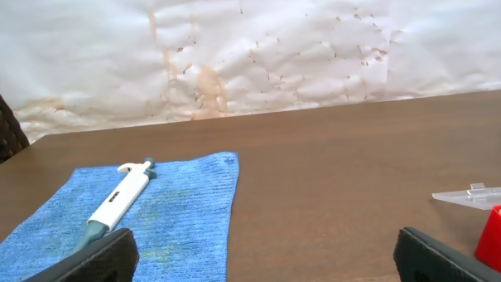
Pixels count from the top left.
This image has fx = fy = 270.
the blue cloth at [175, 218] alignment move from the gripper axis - 12.0 cm to the left, 16.5 cm down
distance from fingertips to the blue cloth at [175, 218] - 27.9 cm
